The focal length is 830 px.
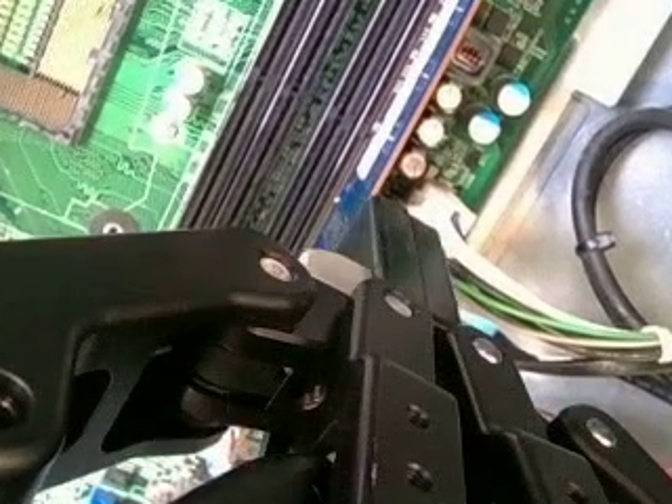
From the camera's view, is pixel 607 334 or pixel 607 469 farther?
pixel 607 334

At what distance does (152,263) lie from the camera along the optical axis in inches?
3.91

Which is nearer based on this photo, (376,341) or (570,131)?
(376,341)

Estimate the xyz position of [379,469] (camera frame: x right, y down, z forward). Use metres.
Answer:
(0.004, 0.021, 0.079)

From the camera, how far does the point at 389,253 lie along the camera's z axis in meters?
0.144

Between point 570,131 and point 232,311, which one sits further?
point 570,131

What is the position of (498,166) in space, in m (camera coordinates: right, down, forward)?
(0.043, -0.022, 0.218)

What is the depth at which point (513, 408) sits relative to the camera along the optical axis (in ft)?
0.374

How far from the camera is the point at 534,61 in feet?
0.675

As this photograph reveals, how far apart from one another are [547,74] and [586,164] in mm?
28

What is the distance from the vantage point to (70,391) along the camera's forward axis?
0.247ft

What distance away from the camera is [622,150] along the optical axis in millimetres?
228

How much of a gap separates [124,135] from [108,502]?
10.5cm

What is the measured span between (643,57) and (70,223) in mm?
156

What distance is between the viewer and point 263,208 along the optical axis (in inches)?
8.21

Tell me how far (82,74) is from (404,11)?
7.6 centimetres

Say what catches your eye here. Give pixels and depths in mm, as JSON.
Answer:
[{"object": "ram", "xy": [334, 66], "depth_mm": 197}]

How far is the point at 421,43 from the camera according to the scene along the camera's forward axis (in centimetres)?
19.6
